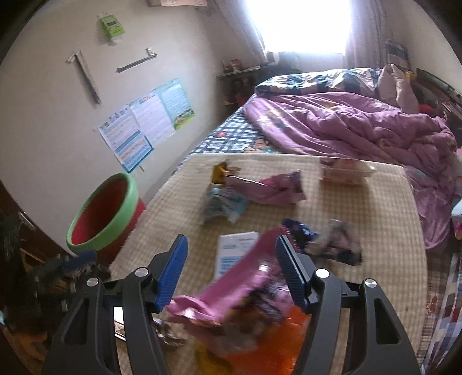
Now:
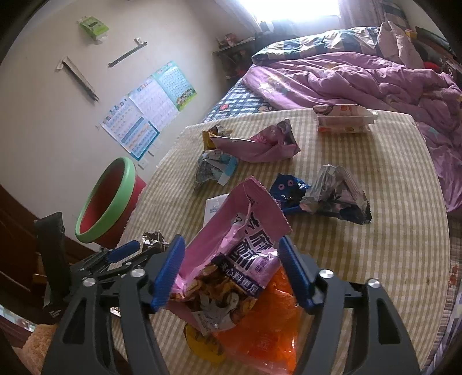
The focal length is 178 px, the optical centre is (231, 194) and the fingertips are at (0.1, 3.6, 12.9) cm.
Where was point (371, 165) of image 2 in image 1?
[364, 214]
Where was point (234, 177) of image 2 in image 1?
[242, 215]
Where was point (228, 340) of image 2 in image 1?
[242, 364]
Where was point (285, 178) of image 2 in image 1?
[291, 223]
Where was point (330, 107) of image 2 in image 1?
[334, 159]
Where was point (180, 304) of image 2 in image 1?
[202, 329]
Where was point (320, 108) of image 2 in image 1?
[325, 159]
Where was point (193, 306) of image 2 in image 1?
[216, 332]
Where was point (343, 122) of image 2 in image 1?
[344, 174]
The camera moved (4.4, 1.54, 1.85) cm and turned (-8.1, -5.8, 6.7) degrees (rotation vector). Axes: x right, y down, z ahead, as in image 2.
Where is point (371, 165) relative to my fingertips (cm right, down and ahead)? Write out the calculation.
In image 1: (364, 214)
Lens distortion: too large to triangulate
Depth by eye: about 18.3 cm
Right of the camera: about 18.9 cm
Down from the camera: about -3.9 cm
Offset = (right, down, depth) - fingertips = (18.9, -3.9, 18.3) - (0.1, 3.6, 12.9) = (18.8, -7.5, 5.4) cm
Between the fingers? no
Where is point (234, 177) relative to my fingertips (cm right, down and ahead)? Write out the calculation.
In image 1: (242, 215)
Lens distortion: small
Without the rotation = (242, 215) rotated by (8.1, 5.8, -6.7) degrees = (261, 187)
Parallax in x = 261 - 234 = 27 px
Pixels from centre = 261 - 231 = 30 px
Depth = (focal length * move right - pixels from centre * move ahead) / parallax = (178 * 4.4 - 30 * 1.85) / 27 = (783.2 - 55.5) / 27 = 727.7 / 27 = 27.0 cm
Right of the camera = (x - centre x) * depth / focal length = (234 - 231) * 27.0 / 178 = 0.5 cm
Down from the camera = (y - centre y) * depth / focal length = (177 - 194) * 27.0 / 178 = -2.6 cm
Offset = (right, down, depth) - fingertips = (0.5, -2.6, 27.0) - (0.1, 3.6, 12.9) = (0.4, -6.2, 14.1) cm
Between the fingers? no
